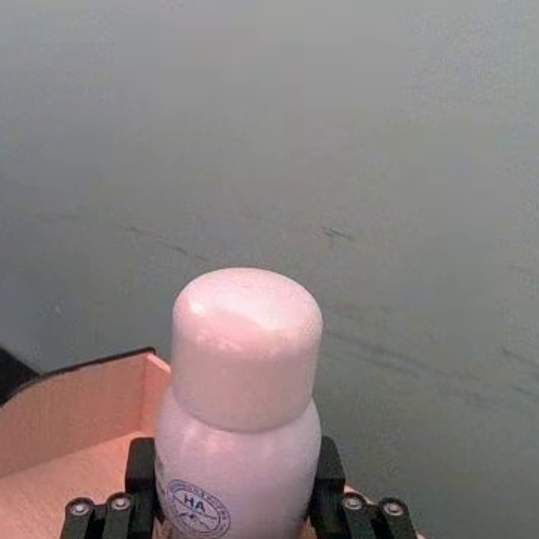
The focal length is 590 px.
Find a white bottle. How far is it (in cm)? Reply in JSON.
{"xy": [240, 423], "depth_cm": 12.4}
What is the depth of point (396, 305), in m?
0.326
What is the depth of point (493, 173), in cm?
28.0
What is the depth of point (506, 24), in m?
0.264
